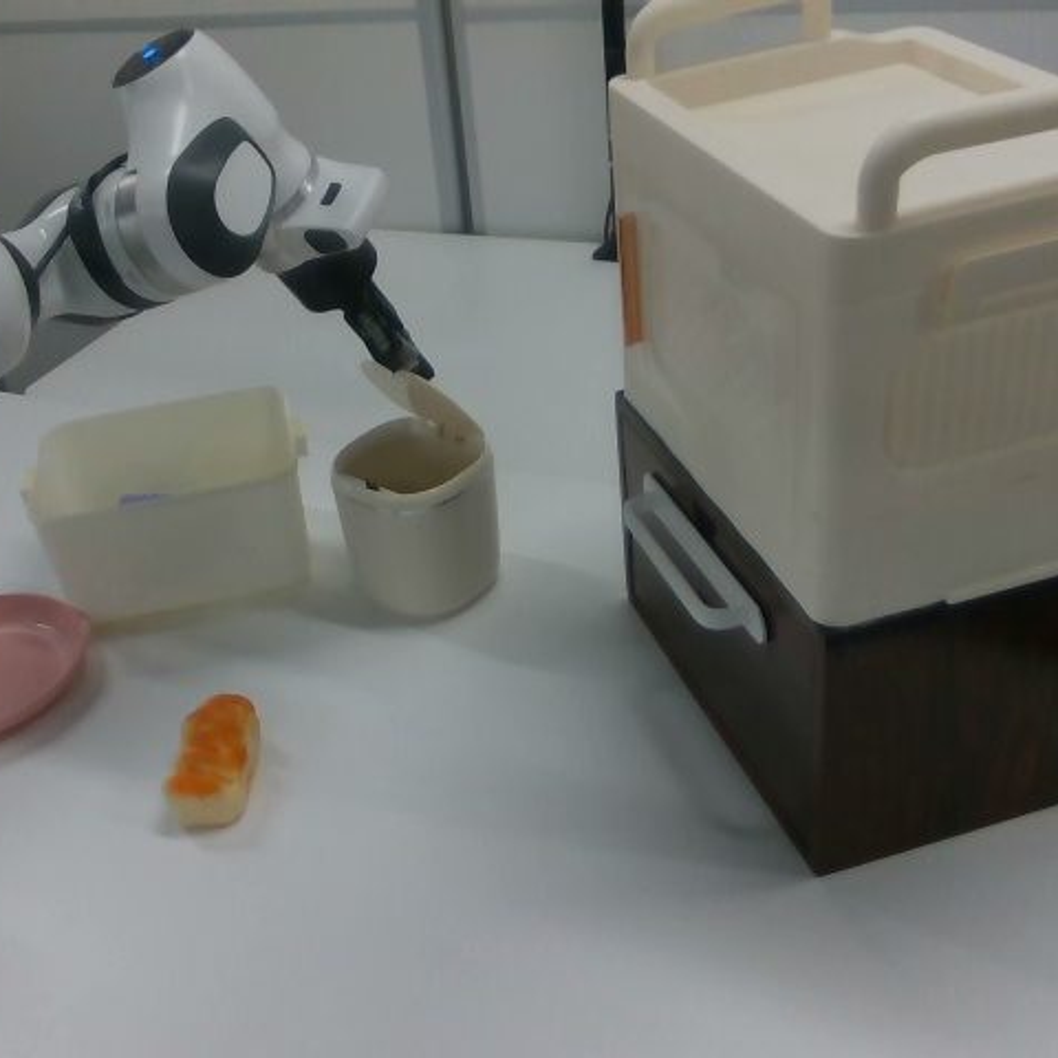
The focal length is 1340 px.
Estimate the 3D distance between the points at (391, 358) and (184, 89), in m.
0.274
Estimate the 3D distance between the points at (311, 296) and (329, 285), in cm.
1.8
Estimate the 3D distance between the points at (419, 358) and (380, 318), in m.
0.081
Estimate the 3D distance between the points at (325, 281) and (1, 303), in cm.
35.3
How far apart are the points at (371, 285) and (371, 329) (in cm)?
5.6
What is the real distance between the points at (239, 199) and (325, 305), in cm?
16.3
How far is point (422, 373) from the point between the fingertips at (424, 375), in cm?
1.6
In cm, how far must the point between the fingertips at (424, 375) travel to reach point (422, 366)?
2.3
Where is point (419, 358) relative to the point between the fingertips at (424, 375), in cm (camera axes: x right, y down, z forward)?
-0.4, -1.3, -2.0
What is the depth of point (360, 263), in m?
1.047
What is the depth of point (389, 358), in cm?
108.1
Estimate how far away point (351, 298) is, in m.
1.053
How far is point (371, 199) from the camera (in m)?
0.980
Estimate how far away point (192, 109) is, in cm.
91.0
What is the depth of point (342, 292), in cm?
104.7
